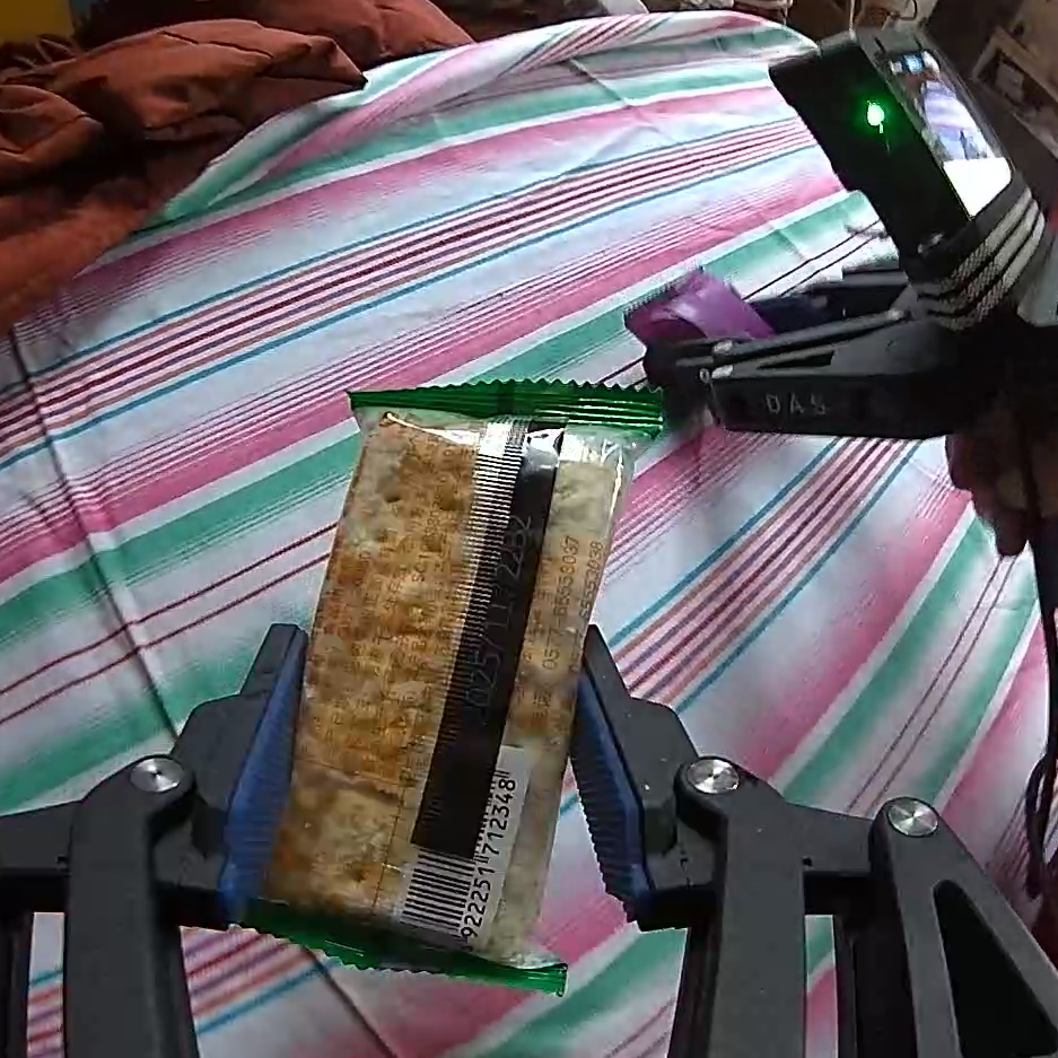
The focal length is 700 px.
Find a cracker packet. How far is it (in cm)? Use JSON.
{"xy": [411, 848], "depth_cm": 9.1}
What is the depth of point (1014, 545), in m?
0.161
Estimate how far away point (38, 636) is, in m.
0.176
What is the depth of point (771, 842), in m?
0.060
